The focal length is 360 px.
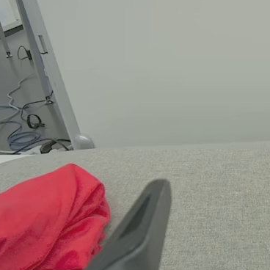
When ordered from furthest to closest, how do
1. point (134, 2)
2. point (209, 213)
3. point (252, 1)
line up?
point (134, 2)
point (252, 1)
point (209, 213)

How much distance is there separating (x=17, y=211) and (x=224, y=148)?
27.1 cm

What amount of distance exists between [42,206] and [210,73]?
0.46 meters

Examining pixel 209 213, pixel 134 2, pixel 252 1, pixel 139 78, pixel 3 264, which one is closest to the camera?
pixel 3 264

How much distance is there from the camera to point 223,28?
603 mm

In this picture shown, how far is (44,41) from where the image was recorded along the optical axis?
0.74 meters

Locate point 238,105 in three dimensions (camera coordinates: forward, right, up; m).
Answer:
(0.664, 0.193, 0.058)

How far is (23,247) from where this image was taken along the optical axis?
24.7cm

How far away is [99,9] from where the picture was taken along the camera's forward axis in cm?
66.6

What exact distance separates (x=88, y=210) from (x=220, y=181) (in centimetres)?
14.0

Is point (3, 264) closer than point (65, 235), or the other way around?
point (3, 264)

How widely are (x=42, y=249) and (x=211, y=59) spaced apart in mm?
480

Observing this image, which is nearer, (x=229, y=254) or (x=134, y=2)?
(x=229, y=254)

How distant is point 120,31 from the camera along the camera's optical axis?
673 mm

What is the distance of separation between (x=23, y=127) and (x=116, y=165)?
1.19 m

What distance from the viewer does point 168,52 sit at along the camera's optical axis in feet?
2.17

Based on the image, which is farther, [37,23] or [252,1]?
[37,23]

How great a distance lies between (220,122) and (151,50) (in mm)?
186

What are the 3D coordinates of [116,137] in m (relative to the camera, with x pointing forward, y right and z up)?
(0.802, -0.036, -0.006)

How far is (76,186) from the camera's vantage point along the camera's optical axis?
0.31m

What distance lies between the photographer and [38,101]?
1827mm

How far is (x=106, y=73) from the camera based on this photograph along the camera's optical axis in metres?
0.73

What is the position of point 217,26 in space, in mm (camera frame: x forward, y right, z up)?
(604, 138, 184)
